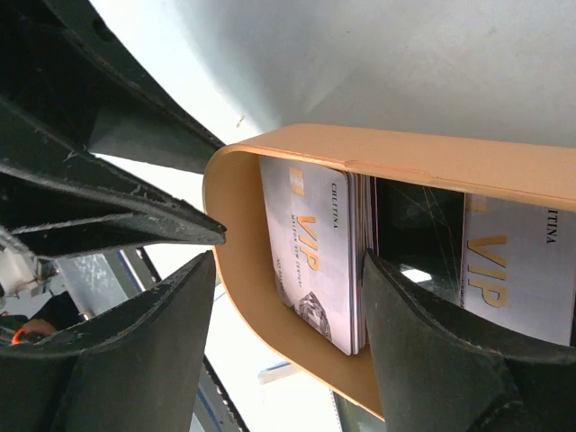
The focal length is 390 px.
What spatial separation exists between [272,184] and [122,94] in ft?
0.224

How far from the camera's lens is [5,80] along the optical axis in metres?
0.135

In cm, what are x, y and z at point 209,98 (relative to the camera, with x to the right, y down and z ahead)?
(-4.4, -6.5, 21.5)

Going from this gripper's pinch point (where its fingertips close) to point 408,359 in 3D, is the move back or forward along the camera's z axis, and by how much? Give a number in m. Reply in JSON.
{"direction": "back", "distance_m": 0.059}

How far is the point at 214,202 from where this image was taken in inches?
6.51

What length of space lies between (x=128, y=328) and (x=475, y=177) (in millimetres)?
83

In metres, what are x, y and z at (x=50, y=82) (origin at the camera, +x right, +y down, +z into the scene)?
(-0.094, -0.053, 0.154)

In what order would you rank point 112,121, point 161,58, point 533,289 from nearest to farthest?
1. point 533,289
2. point 112,121
3. point 161,58

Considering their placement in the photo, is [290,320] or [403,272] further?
[290,320]

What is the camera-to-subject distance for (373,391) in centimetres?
15.4

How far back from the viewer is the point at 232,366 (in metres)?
0.351

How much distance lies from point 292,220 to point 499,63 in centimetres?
9.0

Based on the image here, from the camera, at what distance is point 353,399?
0.155m

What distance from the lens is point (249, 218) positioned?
0.180 meters

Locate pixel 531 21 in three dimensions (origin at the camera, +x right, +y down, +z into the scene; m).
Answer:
(0.065, -0.052, 0.101)

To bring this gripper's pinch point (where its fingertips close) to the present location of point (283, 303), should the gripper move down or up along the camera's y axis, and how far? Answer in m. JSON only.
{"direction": "down", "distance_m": 0.027}

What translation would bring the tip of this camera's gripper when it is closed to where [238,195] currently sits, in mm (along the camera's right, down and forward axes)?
(-22, -26, 22)

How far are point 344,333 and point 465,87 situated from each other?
0.104m

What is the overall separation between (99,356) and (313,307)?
123 mm

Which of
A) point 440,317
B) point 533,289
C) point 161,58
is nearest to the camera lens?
point 440,317

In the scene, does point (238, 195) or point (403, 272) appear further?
point (238, 195)

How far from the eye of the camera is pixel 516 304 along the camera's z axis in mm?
116

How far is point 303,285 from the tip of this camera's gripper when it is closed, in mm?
29

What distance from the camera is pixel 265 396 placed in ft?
0.912

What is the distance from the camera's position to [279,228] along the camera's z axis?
171mm

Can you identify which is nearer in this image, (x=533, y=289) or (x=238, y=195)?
(x=533, y=289)

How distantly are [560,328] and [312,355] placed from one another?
9.8 cm
